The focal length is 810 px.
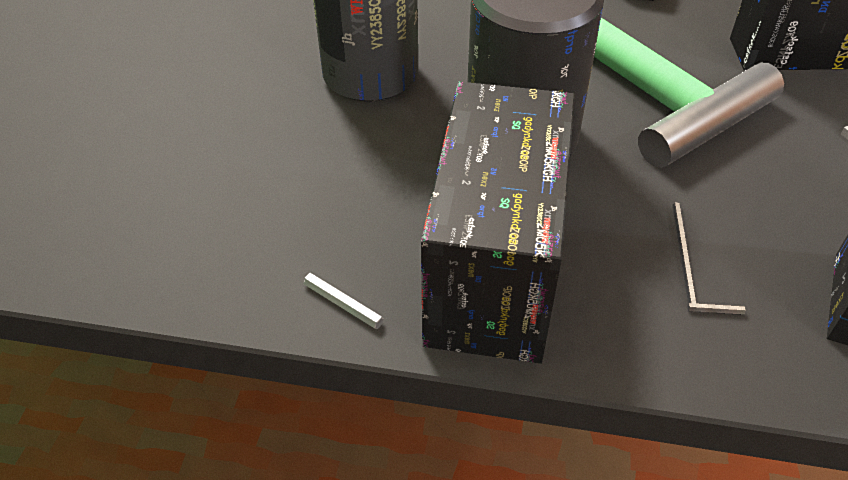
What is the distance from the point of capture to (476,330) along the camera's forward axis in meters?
0.408

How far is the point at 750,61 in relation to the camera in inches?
22.58

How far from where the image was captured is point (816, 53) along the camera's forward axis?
1.867 feet

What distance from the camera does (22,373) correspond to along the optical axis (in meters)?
1.207

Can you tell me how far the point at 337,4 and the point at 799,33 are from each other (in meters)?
0.315

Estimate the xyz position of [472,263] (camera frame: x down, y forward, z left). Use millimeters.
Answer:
(11, 370, -22)

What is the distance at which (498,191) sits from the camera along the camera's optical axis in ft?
1.258

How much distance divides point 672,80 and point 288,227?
268mm

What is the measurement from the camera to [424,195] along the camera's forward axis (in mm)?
502

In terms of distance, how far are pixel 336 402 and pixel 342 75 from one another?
0.721 m

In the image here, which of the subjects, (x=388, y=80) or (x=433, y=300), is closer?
(x=433, y=300)

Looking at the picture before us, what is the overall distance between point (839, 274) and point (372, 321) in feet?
0.838

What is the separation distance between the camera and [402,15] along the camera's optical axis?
0.514 metres

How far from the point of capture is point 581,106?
1.613 ft

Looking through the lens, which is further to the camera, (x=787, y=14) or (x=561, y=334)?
(x=787, y=14)

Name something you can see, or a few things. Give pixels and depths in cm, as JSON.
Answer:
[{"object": "hammer", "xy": [684, 96], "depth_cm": 53.0}, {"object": "hex key", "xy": [689, 276], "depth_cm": 45.3}]

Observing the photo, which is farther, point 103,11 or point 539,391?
point 103,11

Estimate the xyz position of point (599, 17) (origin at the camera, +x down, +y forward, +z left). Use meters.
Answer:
(-0.122, 0.448, -0.097)
